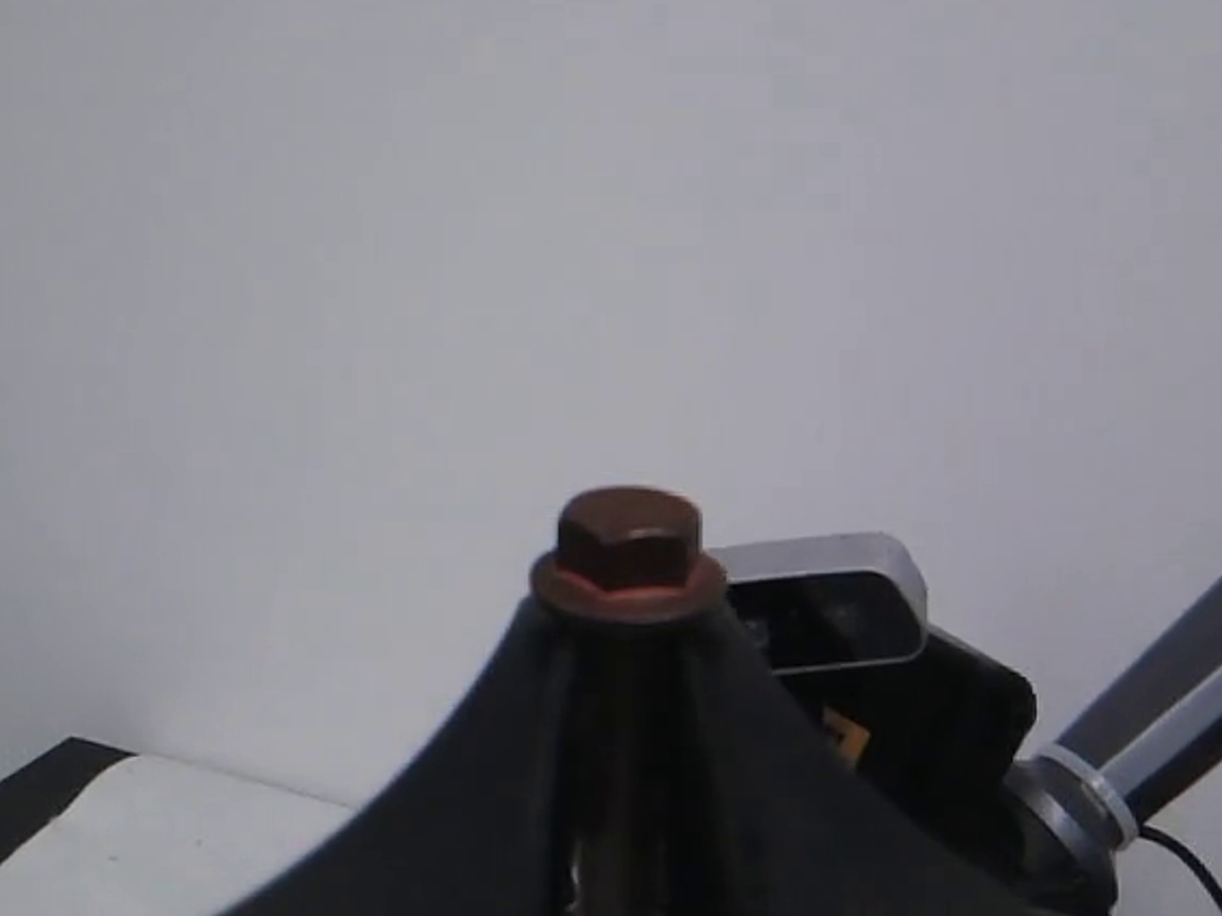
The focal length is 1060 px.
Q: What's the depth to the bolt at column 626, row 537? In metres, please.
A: The distance from the camera to the bolt at column 626, row 537 is 0.10 m.
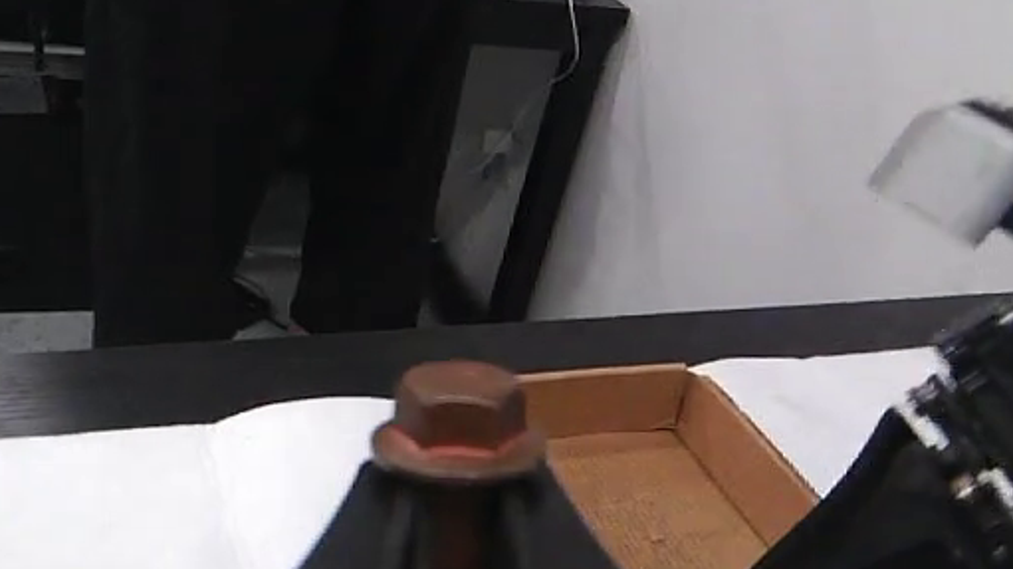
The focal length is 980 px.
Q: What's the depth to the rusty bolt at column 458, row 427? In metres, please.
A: The distance from the camera to the rusty bolt at column 458, row 427 is 0.11 m.
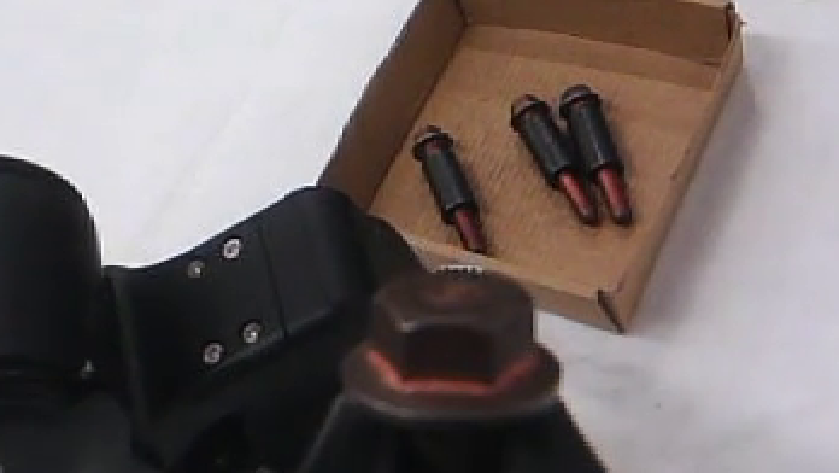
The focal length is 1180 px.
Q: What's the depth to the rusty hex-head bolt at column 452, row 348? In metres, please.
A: The distance from the camera to the rusty hex-head bolt at column 452, row 348 is 0.10 m.
